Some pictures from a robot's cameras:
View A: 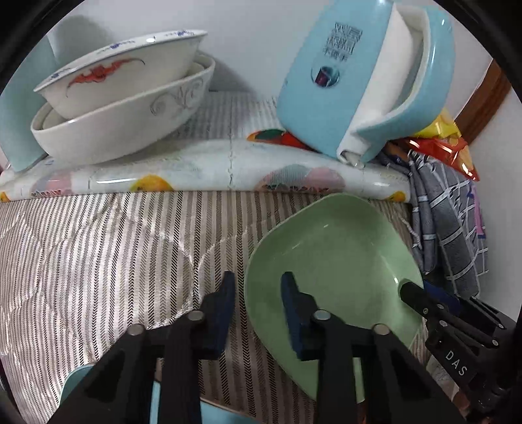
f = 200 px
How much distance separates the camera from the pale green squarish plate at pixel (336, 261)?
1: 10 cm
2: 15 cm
2: 15 cm
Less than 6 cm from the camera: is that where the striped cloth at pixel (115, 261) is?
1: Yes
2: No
2: No
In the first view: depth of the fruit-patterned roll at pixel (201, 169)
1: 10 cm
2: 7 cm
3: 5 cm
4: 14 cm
4: 14 cm
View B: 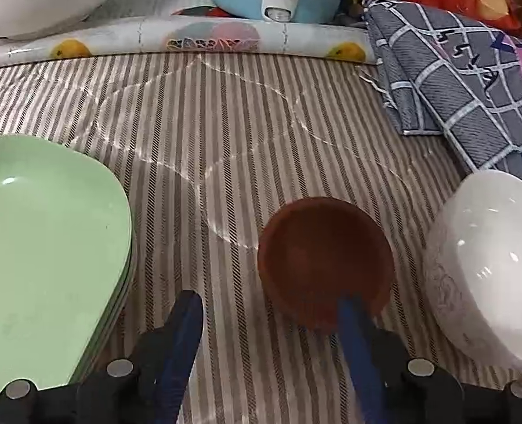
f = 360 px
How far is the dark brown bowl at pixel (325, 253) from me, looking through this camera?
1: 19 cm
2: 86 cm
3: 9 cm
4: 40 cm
1: 19 cm
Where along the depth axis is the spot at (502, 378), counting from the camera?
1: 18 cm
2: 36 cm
1: 18 cm
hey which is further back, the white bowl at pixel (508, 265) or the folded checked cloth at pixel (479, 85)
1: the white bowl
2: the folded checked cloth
2: the folded checked cloth
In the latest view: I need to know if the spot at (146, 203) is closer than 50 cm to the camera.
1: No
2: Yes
2: Yes
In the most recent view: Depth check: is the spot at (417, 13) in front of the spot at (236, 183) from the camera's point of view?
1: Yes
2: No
2: No
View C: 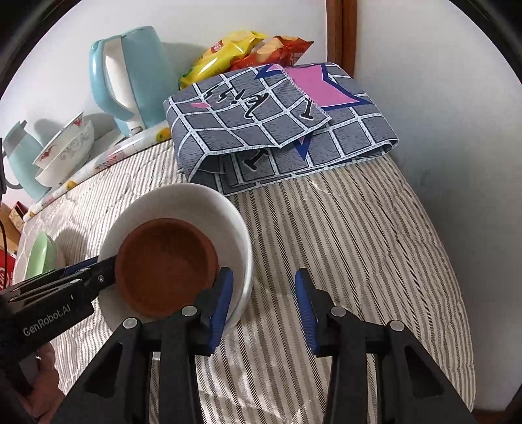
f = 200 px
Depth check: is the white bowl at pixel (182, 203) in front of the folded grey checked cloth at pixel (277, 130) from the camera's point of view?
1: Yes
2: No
1: Yes
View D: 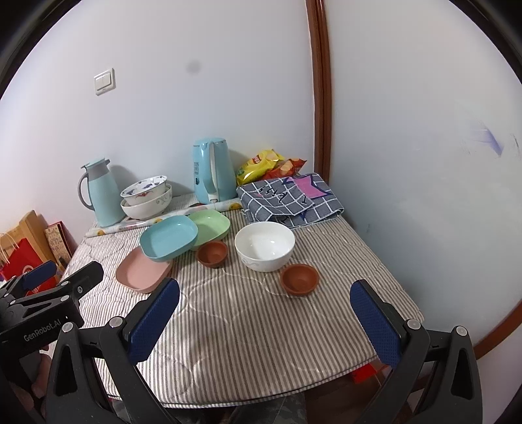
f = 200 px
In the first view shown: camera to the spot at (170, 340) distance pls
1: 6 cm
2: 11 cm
1: 6 cm
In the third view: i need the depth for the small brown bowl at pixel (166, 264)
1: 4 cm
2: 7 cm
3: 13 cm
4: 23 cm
3: 13 cm
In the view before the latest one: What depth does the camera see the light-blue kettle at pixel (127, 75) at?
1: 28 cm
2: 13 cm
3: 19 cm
3: 19 cm
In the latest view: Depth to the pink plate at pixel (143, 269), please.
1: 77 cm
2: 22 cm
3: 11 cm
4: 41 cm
4: 41 cm
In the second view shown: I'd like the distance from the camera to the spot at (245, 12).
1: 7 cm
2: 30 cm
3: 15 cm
2: 30 cm
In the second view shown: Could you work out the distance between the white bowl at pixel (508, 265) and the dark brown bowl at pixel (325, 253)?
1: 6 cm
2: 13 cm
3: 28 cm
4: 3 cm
2: 13 cm
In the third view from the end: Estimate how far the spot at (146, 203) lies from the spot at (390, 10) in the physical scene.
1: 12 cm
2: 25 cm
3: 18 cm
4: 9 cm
2: 25 cm
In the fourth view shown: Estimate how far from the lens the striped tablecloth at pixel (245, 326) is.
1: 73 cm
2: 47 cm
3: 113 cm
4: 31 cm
4: 31 cm
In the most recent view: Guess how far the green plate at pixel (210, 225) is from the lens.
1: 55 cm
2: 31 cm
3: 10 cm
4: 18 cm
1: 55 cm
